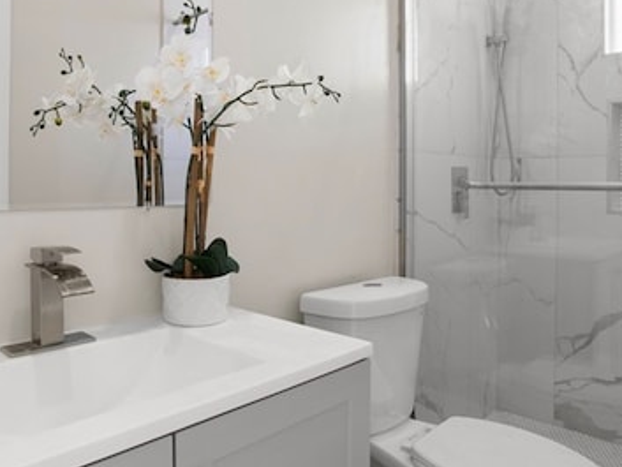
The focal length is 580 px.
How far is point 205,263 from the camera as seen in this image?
1.13 meters

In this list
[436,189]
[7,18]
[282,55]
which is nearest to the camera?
[7,18]

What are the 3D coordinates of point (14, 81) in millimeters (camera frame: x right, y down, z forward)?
(-523, -267, 967)

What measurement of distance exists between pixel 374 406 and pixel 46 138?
40.3 inches

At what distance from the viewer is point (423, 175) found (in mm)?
1949

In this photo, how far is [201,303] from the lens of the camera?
3.62ft

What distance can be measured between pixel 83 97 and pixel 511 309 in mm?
1603

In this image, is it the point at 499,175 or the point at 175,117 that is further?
the point at 499,175

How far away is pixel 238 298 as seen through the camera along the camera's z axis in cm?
139

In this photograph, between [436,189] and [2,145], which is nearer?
[2,145]

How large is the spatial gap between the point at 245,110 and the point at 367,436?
651 millimetres

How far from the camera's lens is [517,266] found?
2.05 meters

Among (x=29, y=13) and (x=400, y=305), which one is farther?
(x=400, y=305)

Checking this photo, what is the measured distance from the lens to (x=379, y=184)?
1.84 metres

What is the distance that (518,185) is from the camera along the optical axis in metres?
1.96

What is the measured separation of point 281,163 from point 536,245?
3.30ft

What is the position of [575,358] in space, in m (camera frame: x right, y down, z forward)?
(0.85, 0.40, 2.00)

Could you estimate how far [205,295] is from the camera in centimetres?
110

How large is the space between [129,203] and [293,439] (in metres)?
0.56

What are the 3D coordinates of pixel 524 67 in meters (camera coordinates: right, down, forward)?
(0.71, -0.56, 1.95)

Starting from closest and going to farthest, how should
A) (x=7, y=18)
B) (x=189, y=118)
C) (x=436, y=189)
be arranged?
(x=7, y=18) → (x=189, y=118) → (x=436, y=189)

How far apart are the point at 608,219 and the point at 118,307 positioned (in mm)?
1448

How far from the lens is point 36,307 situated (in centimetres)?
95
